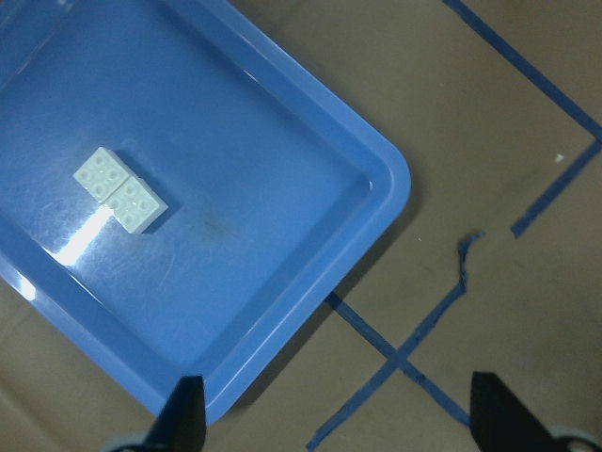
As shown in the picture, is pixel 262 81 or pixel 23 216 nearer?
pixel 262 81

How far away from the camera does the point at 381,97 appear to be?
0.365 metres

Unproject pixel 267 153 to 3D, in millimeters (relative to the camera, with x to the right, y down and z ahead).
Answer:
(-30, -60, 366)

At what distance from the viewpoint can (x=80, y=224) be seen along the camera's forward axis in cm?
37.3

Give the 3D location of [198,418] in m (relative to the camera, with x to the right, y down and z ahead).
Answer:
(-0.033, 0.060, 0.136)

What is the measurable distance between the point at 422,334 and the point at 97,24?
37.7 centimetres

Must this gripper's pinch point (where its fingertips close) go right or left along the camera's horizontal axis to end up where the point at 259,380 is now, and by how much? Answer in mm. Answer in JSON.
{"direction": "left", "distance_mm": 49}

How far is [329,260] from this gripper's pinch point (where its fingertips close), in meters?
0.183

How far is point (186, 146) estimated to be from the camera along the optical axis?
0.367 meters

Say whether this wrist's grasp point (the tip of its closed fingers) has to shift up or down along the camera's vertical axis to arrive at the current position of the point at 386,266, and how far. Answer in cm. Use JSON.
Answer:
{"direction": "up", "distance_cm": 2.3}

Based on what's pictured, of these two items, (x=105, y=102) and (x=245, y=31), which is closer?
(x=245, y=31)

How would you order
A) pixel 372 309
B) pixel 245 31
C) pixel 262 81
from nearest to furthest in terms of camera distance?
pixel 245 31 → pixel 262 81 → pixel 372 309

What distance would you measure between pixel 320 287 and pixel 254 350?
69mm

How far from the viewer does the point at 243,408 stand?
378mm

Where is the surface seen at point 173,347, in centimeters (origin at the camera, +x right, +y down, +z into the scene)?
(-11.1, 10.3, 37.5)

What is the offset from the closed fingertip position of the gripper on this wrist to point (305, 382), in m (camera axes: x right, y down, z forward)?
(-0.010, 0.077, 0.215)

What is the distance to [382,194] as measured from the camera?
0.332 m

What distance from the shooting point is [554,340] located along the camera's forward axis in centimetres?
37.0

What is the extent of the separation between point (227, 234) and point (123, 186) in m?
0.093

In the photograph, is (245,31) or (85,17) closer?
(245,31)

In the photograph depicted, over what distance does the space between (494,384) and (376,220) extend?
19.7 cm

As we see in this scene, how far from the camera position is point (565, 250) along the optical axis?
1.201 ft

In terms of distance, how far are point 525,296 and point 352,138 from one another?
0.199 metres

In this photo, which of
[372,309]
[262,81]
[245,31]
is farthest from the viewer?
[372,309]

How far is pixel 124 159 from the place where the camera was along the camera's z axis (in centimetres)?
37.0

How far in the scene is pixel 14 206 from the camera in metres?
0.375

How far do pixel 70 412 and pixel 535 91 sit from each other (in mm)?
485
